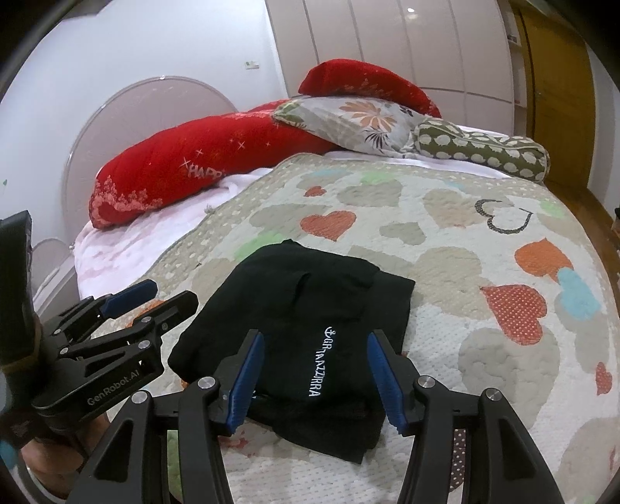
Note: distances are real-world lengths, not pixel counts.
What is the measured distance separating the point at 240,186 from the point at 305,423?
631mm

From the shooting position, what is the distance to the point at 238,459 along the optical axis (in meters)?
0.149

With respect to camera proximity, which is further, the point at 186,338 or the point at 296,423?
the point at 186,338

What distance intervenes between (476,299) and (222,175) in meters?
0.721

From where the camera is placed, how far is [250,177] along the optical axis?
621 mm

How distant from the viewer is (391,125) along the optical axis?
0.609m

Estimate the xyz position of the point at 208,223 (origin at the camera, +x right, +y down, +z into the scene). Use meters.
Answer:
(-0.211, -0.105, 0.450)

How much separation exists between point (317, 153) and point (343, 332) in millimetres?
662

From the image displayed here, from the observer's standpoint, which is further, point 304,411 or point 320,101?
point 320,101

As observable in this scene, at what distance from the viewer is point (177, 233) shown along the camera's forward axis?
1.618ft

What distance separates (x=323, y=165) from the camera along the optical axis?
22.85 inches

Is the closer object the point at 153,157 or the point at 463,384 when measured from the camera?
the point at 463,384

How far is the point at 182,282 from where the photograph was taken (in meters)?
0.344

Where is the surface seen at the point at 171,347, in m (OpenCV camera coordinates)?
(-0.172, 0.089, 0.247)

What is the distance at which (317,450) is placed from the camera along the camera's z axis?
14.5cm

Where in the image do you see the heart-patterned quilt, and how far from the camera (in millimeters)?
(445, 248), 286 millimeters

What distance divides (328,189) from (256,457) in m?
0.468

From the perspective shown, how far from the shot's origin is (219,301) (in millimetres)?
223
